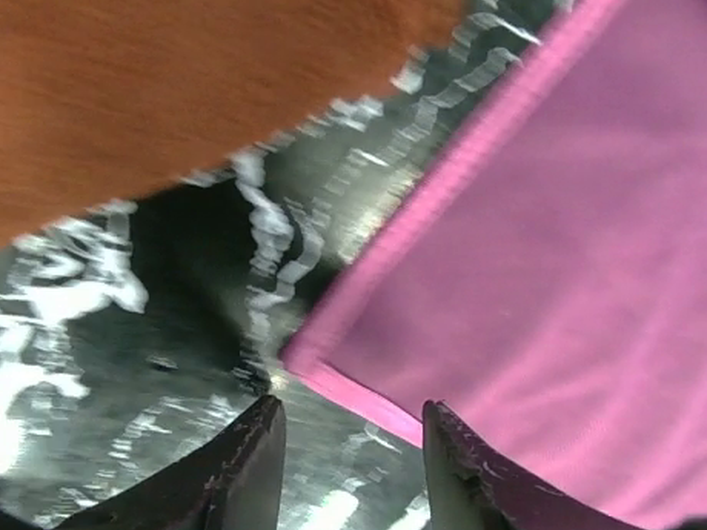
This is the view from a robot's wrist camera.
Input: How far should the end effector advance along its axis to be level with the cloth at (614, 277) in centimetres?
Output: approximately 4.7 centimetres
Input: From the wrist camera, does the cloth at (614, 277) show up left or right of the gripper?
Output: right
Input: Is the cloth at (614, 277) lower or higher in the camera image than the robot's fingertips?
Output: higher
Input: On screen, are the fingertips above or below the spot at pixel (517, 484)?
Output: above
